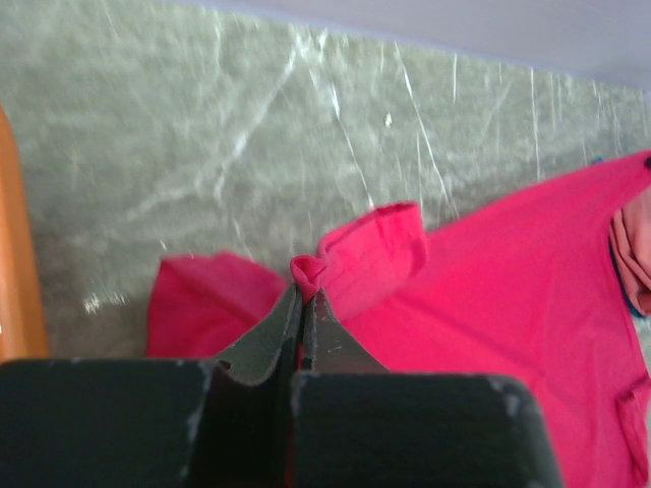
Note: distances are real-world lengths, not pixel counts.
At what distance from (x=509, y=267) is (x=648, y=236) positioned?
0.240 metres

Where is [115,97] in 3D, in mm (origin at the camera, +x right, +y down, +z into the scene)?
(-148, -106, 279)

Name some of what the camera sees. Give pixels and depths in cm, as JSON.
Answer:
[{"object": "cloth", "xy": [488, 276], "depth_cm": 42.6}]

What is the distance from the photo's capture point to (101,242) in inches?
10.26

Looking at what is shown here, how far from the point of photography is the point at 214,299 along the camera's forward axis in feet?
0.921

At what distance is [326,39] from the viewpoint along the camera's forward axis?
37.8 centimetres

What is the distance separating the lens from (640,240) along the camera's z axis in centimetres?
51.9

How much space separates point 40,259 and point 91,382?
0.857ft

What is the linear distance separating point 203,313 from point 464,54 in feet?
1.388

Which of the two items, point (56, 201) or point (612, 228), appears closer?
point (56, 201)

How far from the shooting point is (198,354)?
10.72 inches

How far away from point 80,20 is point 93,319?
0.208 metres

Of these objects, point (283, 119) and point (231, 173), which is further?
point (283, 119)

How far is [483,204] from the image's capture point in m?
0.446

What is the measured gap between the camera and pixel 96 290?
0.255 metres

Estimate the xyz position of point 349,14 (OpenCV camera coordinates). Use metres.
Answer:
(0.024, -0.221, 0.376)

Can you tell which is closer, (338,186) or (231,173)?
(231,173)

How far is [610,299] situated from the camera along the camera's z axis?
20.93 inches
